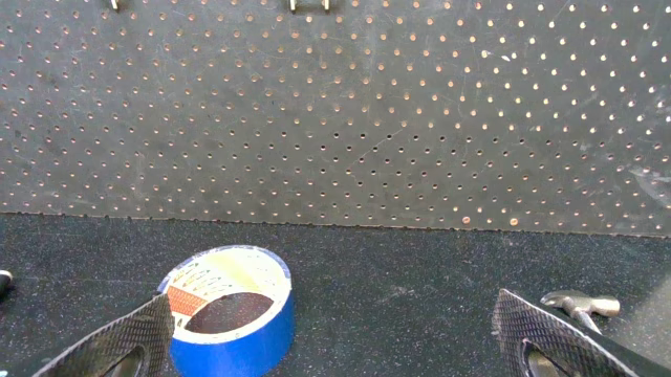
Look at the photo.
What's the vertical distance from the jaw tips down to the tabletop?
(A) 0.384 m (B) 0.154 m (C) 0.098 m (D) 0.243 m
(B) 0.154 m
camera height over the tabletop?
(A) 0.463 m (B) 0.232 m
(B) 0.232 m
